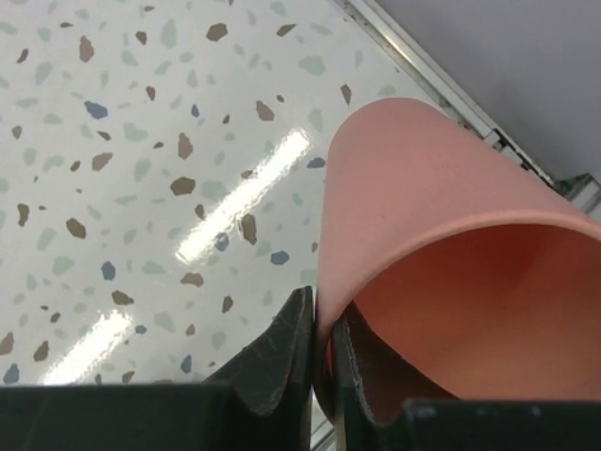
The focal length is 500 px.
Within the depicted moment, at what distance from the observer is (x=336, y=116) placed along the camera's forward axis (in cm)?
43.4

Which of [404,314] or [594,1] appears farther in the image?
[594,1]

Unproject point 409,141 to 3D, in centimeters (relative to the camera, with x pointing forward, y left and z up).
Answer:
(16.2, -3.6, 2.7)

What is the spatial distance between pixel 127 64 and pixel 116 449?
459 millimetres

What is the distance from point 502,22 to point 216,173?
25.3cm

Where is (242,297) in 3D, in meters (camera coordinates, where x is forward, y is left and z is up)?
(0.430, 0.050, -0.062)

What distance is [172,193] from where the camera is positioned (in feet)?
1.430

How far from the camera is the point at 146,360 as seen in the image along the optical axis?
16.93 inches

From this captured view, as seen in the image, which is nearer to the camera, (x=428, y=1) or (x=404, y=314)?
(x=404, y=314)

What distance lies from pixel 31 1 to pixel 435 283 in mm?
440

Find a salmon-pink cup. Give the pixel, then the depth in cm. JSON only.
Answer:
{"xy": [458, 222], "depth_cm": 10.3}

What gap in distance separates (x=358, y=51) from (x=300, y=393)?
0.402 meters

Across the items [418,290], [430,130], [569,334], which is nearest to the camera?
[569,334]

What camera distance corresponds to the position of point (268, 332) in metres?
0.107

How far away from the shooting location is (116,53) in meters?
0.443

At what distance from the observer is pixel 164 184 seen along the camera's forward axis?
17.18 inches

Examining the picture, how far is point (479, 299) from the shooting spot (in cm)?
18.1

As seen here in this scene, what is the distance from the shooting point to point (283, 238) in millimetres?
431
